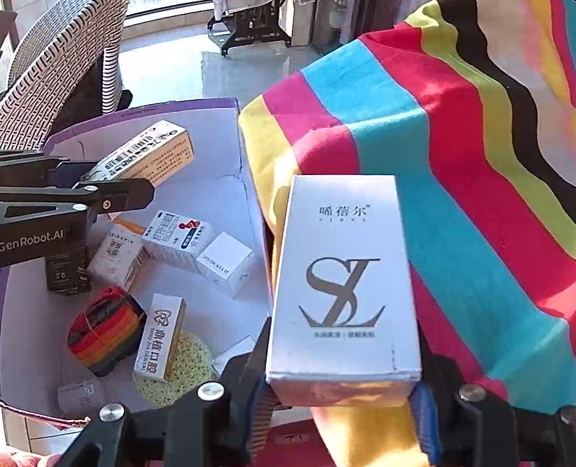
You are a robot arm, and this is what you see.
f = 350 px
**depth of pixel 244,184
Roughly is fine.**
43 cm.

**What is the depth value of pixel 90,411? Roughly is fine.**
24 cm.

**Which is the far one, pixel 317,30 or pixel 480,72?**
Pixel 317,30.

**Distance, pixel 412,77 to pixel 167,156? Roughly is fine.**
20 cm.

**Work out how much farther pixel 412,77 lies from the camera than pixel 167,156 does. Roughly is fine.**
4 cm.

**What's the distance to pixel 512,31 from the camera position? Roughly is fine.**
28 cm.

